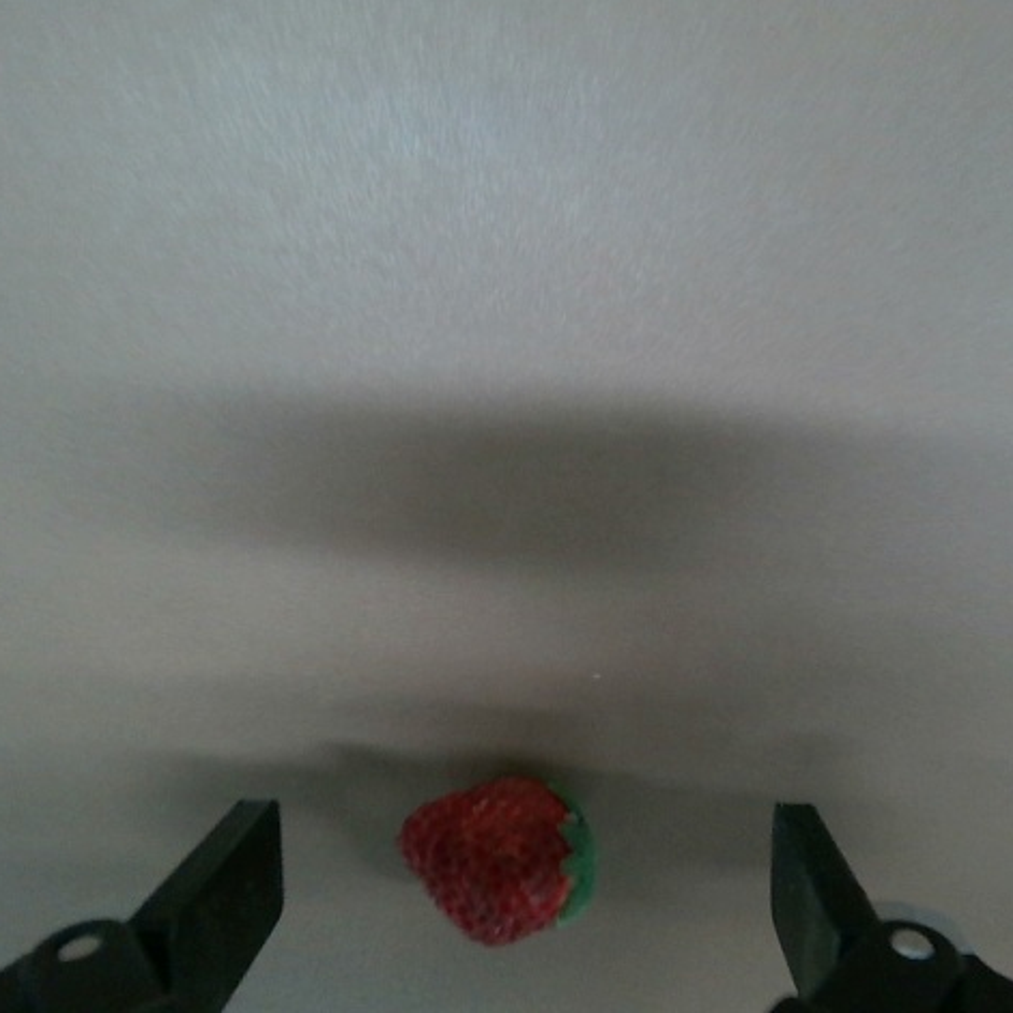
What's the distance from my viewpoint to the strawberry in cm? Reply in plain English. The depth is 15.4 centimeters.
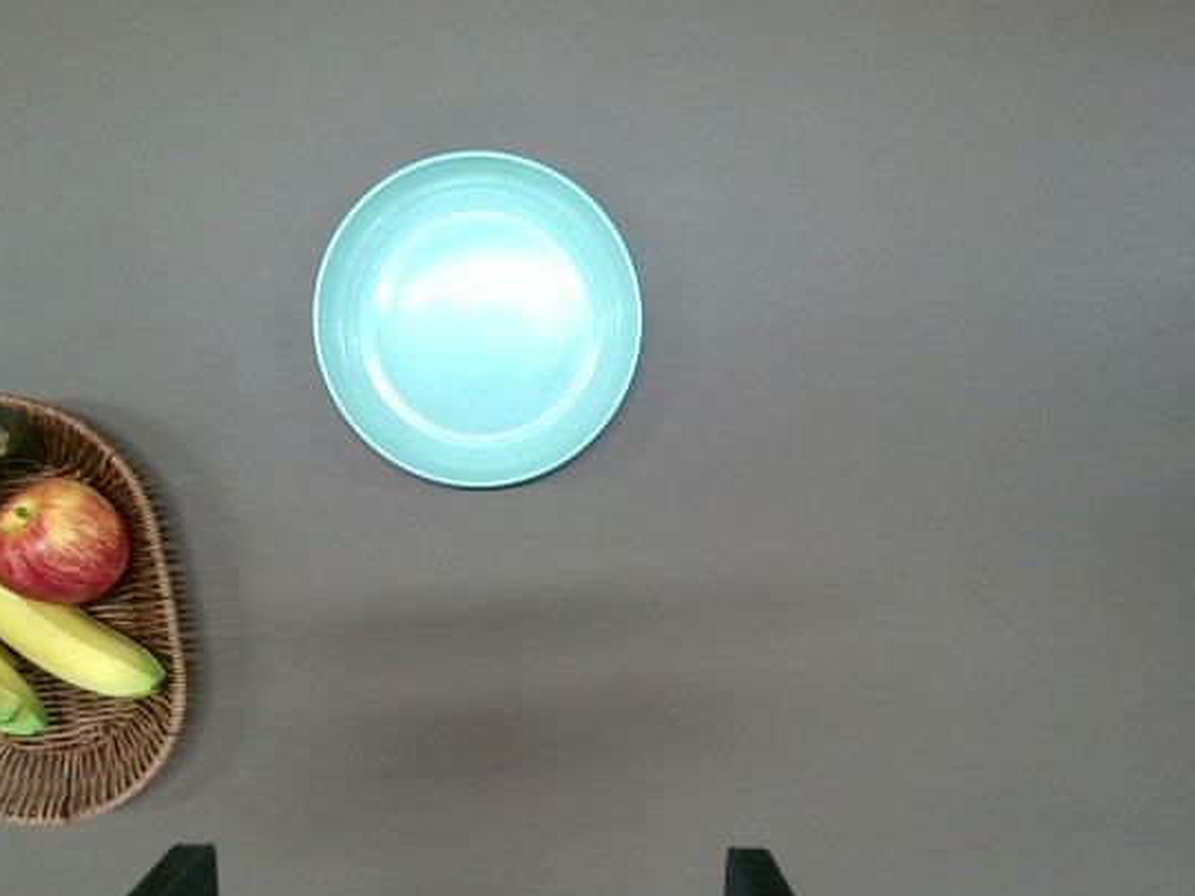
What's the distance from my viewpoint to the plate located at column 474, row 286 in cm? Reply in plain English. The depth is 52.9 centimeters.
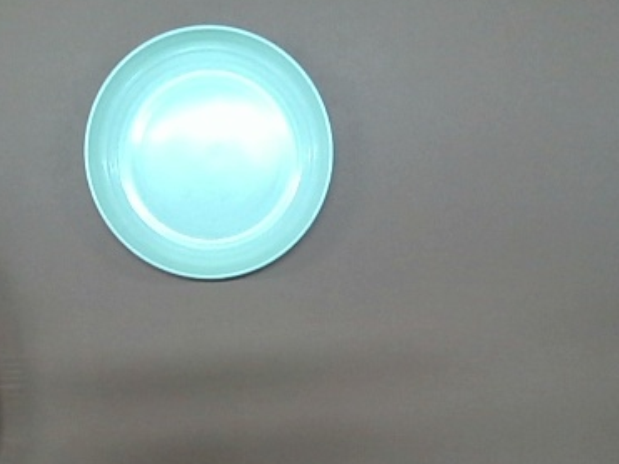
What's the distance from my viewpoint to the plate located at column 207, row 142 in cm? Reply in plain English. The depth is 53.0 centimeters.
